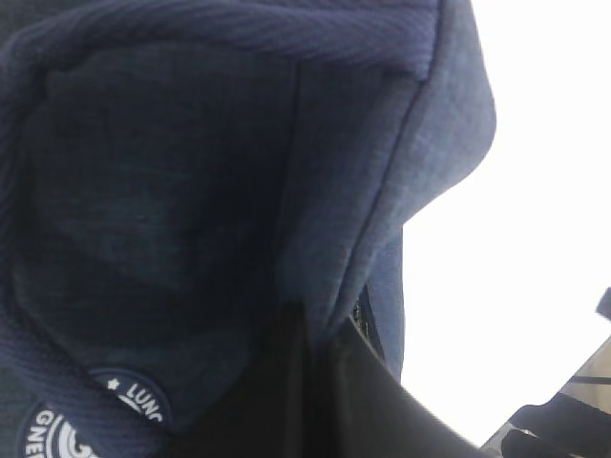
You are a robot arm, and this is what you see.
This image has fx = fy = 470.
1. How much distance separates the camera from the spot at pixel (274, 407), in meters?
0.073 meters
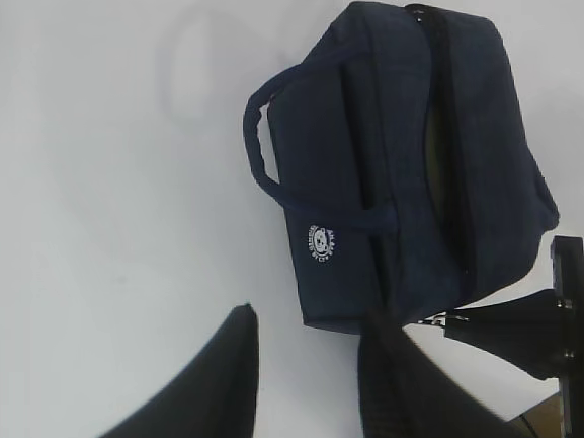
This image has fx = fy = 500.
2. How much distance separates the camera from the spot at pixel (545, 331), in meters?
0.269 meters
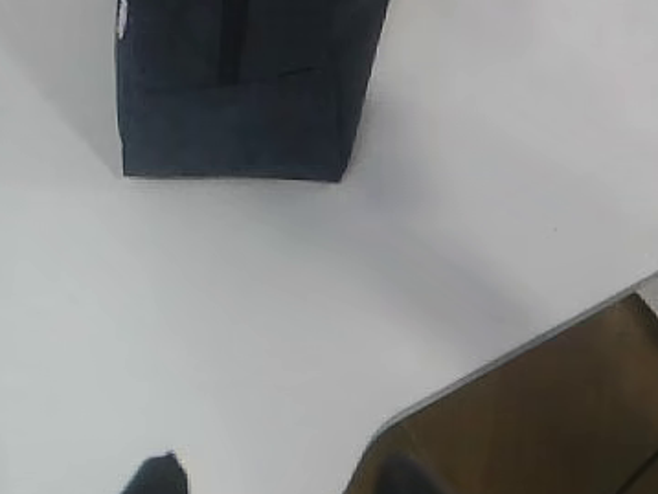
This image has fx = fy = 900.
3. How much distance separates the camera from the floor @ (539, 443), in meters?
1.116 meters
